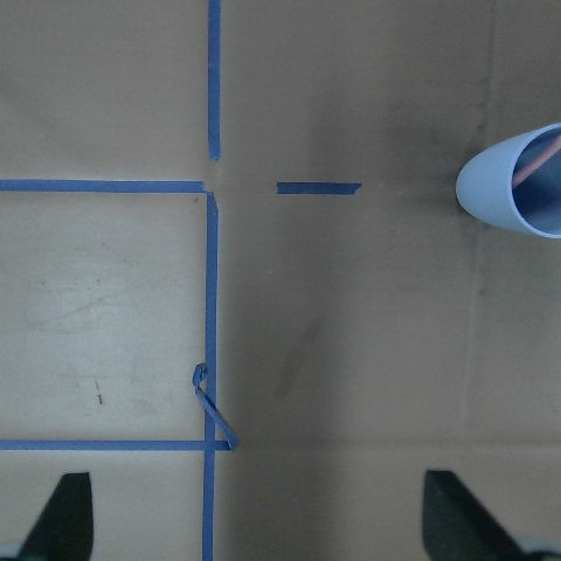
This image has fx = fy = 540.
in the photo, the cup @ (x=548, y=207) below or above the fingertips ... Above
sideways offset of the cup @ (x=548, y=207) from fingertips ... Right 0.249m
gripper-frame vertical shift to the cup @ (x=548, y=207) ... Up 0.088m
